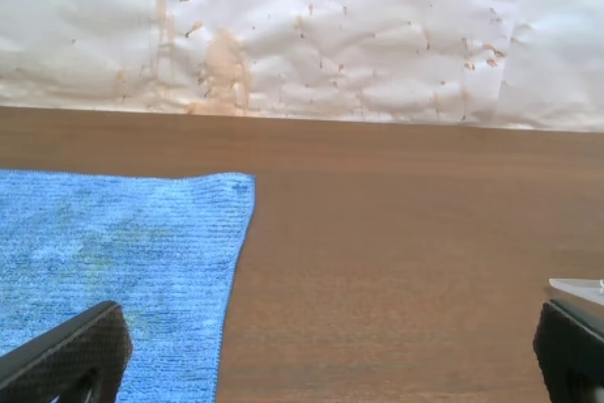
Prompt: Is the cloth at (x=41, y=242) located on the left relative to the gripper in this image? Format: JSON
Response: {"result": true}

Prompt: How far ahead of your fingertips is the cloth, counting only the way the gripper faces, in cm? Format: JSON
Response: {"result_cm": 20.5}

